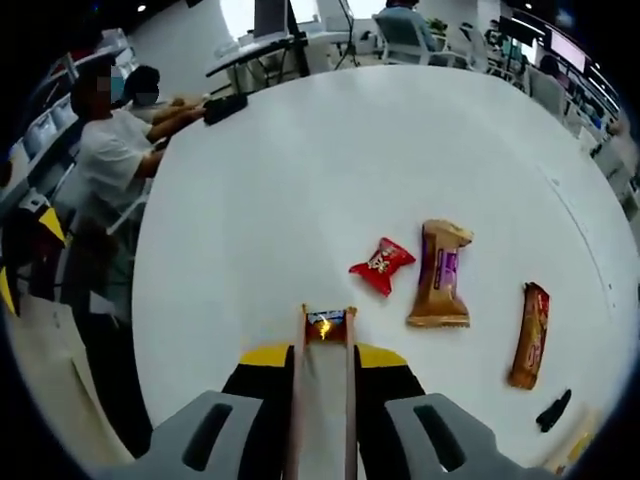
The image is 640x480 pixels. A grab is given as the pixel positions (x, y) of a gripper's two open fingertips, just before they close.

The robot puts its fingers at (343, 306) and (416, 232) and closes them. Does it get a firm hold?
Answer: No

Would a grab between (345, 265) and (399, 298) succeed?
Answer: Yes

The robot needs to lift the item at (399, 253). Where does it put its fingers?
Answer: [[353, 294], [404, 239]]

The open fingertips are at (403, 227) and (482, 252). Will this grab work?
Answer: Yes

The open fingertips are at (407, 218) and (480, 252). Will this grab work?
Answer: Yes

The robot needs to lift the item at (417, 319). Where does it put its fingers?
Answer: [[407, 265], [464, 278]]

